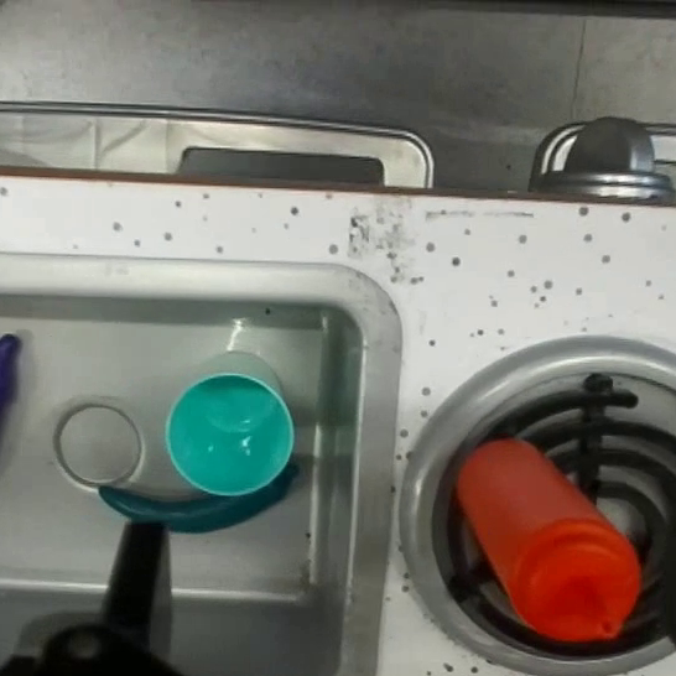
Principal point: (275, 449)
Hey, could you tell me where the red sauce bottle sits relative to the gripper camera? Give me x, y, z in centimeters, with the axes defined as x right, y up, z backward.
(7.8, -2.4, -25.5)
